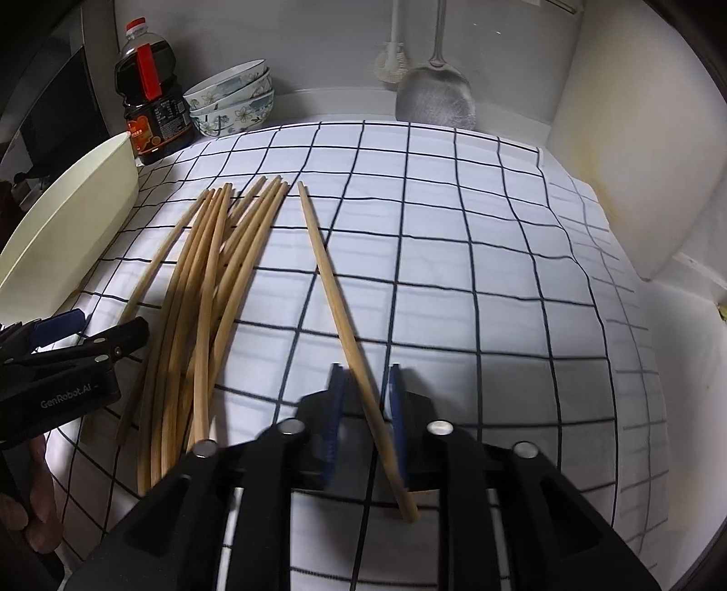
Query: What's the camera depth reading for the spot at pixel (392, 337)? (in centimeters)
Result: approximately 14.4cm
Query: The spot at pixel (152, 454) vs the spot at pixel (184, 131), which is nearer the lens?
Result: the spot at pixel (152, 454)
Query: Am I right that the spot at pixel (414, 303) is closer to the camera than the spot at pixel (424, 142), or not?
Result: yep
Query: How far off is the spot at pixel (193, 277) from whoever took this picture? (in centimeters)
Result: approximately 15.7cm
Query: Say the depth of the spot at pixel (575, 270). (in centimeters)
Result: approximately 16.4cm
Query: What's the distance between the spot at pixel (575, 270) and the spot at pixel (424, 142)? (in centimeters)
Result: approximately 18.6cm
